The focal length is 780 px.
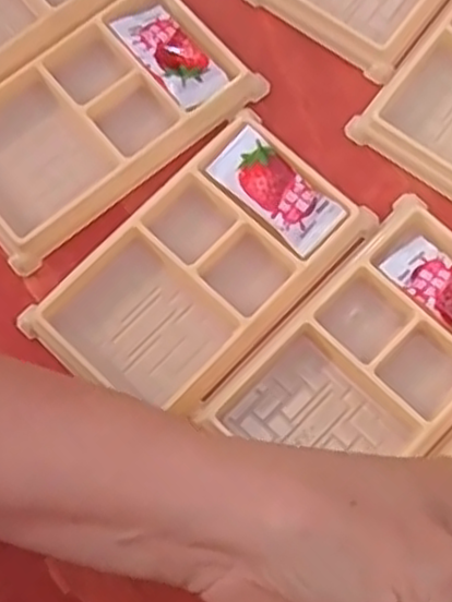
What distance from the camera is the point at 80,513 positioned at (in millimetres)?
224

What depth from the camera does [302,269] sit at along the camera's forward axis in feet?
1.073

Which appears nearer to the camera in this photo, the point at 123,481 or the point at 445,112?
the point at 123,481

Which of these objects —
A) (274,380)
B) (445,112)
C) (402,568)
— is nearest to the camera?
(402,568)

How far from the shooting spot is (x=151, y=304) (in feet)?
1.093

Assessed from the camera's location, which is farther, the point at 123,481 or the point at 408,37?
the point at 408,37

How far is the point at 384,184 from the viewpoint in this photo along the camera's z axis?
0.349 meters

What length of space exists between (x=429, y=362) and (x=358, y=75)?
0.443 feet

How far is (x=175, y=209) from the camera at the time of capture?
1.112ft

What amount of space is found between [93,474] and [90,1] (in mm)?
238

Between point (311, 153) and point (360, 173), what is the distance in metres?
0.024

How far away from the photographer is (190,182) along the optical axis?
1.117 feet

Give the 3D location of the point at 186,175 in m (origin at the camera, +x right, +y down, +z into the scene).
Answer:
(-0.017, -0.054, 0.340)

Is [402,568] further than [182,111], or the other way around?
[182,111]

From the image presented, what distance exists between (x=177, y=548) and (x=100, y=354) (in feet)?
0.401

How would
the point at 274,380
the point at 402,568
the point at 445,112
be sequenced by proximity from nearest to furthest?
1. the point at 402,568
2. the point at 274,380
3. the point at 445,112

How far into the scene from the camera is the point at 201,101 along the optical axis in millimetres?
348

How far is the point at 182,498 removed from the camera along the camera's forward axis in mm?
208

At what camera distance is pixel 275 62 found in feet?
1.197

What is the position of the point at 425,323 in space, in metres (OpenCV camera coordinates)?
(0.081, 0.009, 0.320)

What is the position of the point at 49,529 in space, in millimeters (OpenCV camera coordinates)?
(-53, 68, 230)

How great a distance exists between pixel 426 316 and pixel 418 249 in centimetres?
3.1

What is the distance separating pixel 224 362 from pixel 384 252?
0.083m
